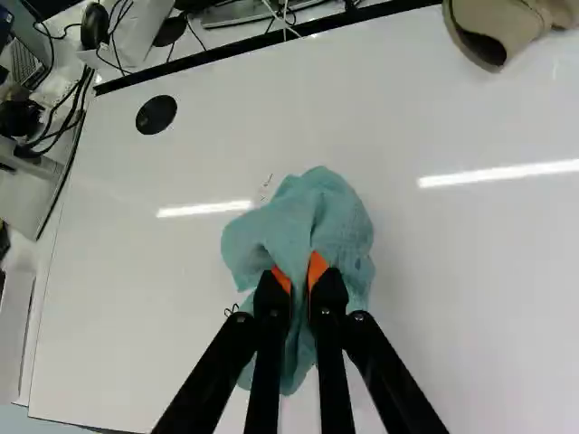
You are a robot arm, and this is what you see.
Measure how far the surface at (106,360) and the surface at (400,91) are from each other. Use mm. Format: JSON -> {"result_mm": 577}
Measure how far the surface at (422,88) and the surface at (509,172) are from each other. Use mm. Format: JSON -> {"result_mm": 165}
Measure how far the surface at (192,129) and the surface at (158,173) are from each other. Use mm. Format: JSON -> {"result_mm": 96}
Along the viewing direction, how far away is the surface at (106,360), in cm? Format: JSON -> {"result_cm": 29.8}
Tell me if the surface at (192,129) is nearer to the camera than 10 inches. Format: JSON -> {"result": false}
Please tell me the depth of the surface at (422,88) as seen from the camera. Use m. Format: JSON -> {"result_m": 0.312}
